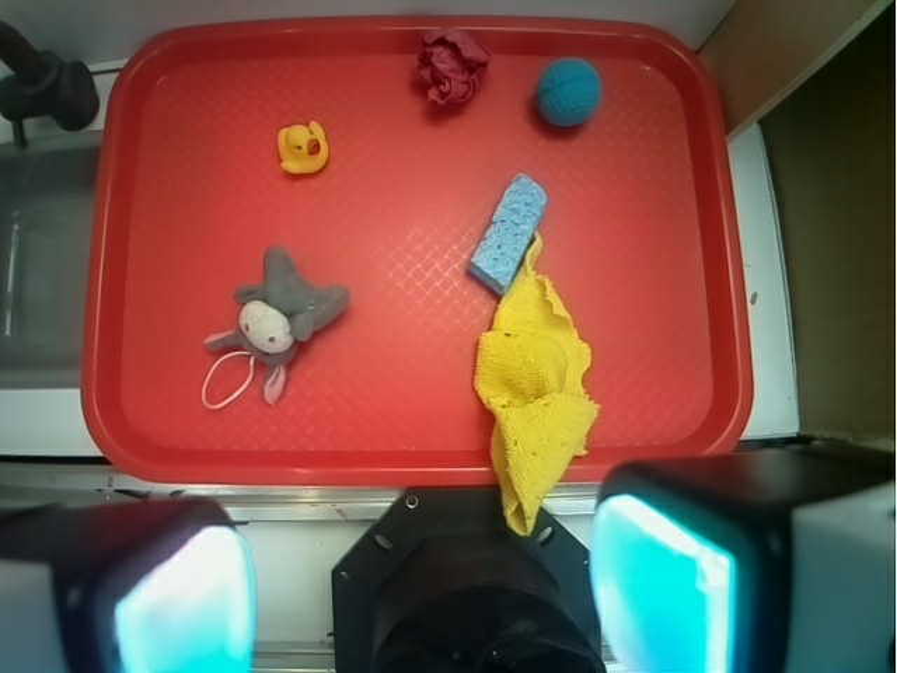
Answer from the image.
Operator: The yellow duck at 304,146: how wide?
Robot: Just about 3.3 cm.
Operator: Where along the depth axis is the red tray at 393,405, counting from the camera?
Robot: The red tray at 393,405 sits about 30.1 cm away.
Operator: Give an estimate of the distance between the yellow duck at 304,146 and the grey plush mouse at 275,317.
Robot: Straight line: 12.0 cm.
